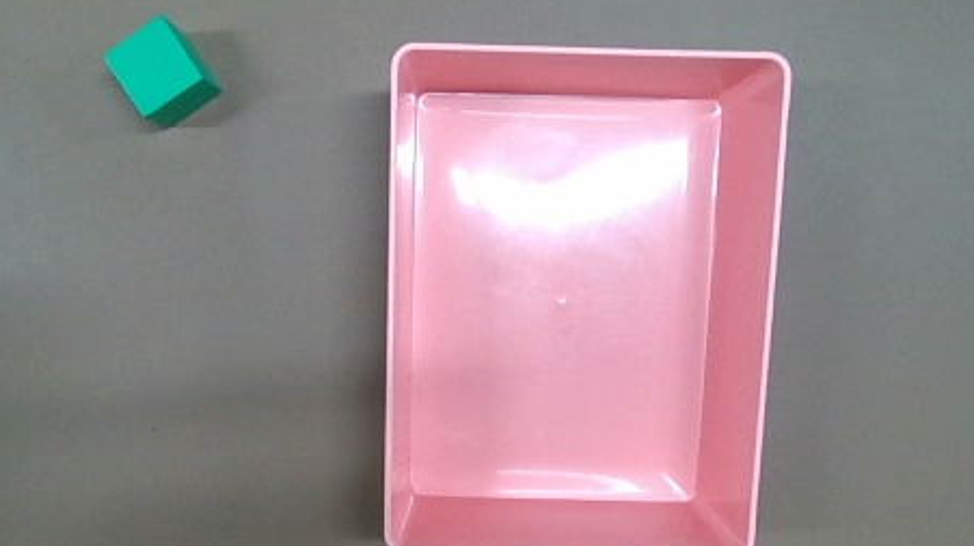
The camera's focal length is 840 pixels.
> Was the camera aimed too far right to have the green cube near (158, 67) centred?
Yes.
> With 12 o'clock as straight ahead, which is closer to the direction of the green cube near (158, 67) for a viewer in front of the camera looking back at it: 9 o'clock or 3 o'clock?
3 o'clock.
